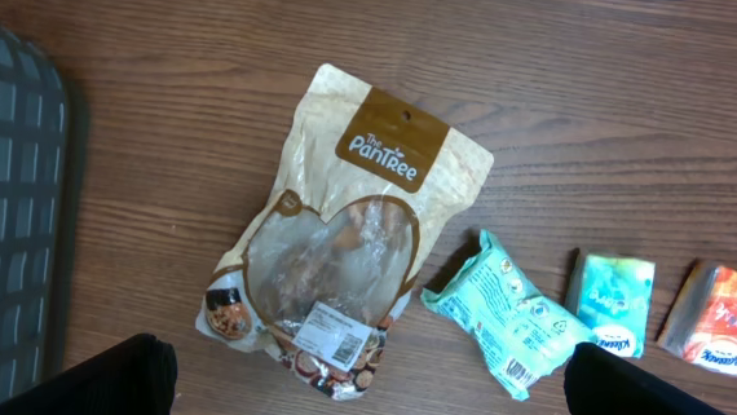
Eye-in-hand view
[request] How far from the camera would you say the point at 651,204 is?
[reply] Around 33.3 centimeters
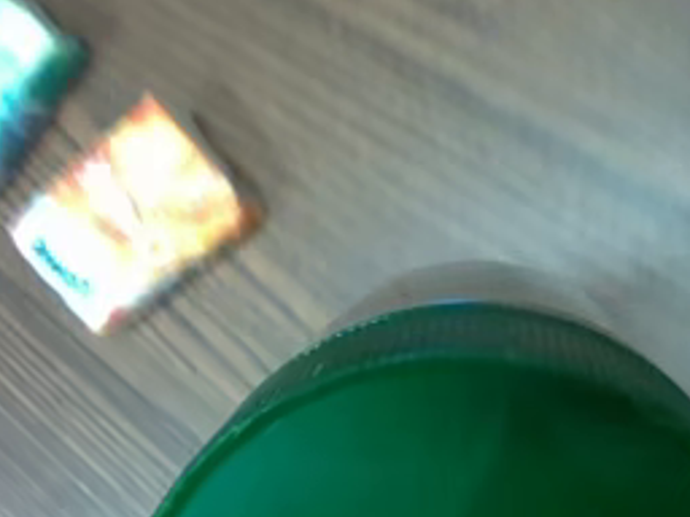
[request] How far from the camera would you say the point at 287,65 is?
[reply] Around 33.8 centimeters
